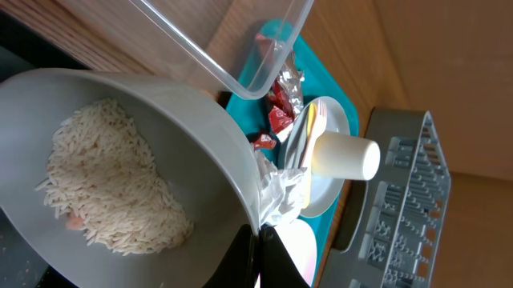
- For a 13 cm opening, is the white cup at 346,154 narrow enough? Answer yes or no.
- Yes.
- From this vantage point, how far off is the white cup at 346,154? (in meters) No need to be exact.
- ~0.37 m.
